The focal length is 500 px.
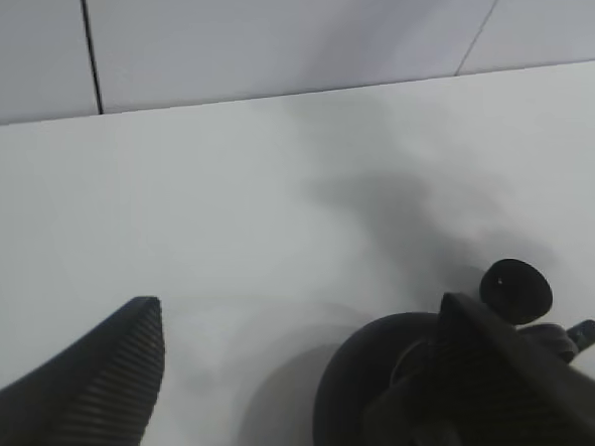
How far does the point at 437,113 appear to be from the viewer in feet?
1.793

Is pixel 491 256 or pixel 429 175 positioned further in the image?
pixel 429 175

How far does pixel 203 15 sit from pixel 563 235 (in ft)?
1.251

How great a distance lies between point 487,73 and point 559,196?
192 mm

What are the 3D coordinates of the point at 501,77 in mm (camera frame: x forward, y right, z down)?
(607, 251, -179)

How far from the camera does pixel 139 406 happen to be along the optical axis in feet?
0.348

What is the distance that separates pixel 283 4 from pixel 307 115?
11.3 cm

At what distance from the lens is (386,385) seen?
0.259 m

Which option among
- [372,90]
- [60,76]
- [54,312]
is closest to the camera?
[54,312]

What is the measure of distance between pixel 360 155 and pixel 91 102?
0.260 metres

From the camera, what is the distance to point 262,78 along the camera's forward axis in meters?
0.505

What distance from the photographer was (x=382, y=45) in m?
0.520

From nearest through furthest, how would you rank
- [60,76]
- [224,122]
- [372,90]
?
[60,76], [224,122], [372,90]

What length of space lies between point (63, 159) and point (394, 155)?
12.04 inches

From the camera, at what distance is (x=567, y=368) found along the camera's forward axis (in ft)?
0.281

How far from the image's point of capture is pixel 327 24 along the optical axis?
0.472m

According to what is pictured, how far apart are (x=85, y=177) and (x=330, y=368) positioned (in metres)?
0.263

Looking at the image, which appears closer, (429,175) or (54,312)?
(54,312)

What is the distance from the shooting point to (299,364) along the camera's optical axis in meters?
0.357

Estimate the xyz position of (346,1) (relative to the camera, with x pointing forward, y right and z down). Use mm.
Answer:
(455, 46, -206)

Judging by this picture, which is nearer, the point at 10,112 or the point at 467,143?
the point at 10,112

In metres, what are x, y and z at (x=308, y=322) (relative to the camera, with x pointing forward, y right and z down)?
(0.377, 0.008, 0.075)

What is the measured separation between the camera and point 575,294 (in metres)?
0.430
